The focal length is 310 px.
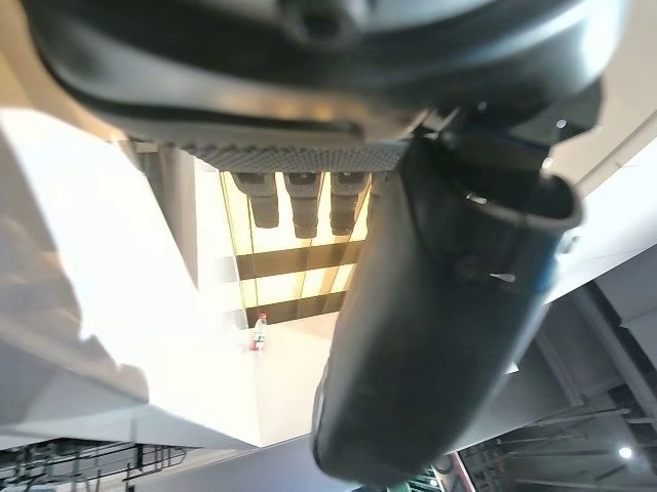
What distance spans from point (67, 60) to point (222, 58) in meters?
0.022

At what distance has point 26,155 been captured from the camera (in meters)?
0.078

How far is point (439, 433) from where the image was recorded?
0.077m

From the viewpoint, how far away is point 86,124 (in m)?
0.111

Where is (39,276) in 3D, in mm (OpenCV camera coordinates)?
(-79, 5, 80)

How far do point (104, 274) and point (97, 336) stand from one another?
0.022m

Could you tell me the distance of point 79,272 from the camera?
97 millimetres

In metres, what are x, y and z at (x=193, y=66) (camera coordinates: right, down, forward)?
(-0.022, -0.028, 0.045)

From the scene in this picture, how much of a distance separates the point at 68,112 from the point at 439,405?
13.9 centimetres

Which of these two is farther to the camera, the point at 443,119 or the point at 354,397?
the point at 354,397

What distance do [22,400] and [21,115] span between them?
0.088 metres

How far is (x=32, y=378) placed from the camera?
8.8 centimetres

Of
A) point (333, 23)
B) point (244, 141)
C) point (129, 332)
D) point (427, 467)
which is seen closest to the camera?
point (333, 23)

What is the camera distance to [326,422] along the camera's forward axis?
0.299 feet

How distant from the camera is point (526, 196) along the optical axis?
53 mm

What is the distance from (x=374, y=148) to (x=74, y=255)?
0.316 feet

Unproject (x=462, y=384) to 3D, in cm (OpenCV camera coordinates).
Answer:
(2.6, 2.7, 6.7)

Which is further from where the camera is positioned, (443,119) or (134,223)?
(134,223)

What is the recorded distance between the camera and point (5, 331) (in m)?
0.070

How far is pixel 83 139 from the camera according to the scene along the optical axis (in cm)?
10.9

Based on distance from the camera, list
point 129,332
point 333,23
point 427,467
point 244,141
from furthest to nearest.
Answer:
point 129,332 → point 427,467 → point 244,141 → point 333,23

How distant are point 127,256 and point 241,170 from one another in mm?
83

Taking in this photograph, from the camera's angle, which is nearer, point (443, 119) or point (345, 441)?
point (443, 119)
